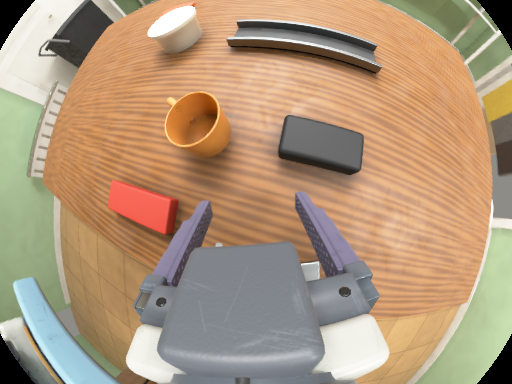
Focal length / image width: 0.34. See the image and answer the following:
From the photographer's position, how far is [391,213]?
195 mm

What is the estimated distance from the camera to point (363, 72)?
0.208 m

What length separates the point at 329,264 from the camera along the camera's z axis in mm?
83

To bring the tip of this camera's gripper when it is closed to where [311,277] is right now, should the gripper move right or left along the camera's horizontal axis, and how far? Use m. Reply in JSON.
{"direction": "right", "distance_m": 0.073}

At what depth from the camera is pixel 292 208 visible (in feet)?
0.702

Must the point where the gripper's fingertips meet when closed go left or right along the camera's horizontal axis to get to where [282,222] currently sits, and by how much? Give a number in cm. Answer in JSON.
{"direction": "right", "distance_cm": 3.6}

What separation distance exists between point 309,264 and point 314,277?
2.0cm

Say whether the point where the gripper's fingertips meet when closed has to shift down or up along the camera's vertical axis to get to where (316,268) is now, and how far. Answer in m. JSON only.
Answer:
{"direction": "down", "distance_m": 0.084}

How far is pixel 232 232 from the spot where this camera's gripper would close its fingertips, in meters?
0.073

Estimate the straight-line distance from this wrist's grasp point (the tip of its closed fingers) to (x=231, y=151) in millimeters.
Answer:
93

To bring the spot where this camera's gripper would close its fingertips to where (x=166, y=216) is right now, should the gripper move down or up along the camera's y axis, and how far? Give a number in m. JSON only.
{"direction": "down", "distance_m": 0.020}

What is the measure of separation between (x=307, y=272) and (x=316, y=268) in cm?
1.2

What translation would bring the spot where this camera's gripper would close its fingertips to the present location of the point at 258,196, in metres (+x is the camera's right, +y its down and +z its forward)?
(0.006, -0.006, 0.052)

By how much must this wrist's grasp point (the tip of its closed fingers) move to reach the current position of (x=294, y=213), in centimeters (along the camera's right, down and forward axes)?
(5.0, 1.5, 4.5)

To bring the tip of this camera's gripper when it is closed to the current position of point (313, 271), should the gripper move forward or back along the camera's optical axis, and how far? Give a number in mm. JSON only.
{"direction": "forward", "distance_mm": 30}

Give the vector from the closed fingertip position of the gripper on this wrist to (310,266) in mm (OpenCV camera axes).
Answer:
(71, 81, 31)

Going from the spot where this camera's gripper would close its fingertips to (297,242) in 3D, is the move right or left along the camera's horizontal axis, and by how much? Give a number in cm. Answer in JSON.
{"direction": "right", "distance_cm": 5.5}

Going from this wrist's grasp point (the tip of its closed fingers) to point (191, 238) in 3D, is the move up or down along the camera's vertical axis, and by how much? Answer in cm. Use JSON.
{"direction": "down", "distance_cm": 1.9}

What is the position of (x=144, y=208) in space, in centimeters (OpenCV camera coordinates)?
(-15.8, 2.3, 21.4)
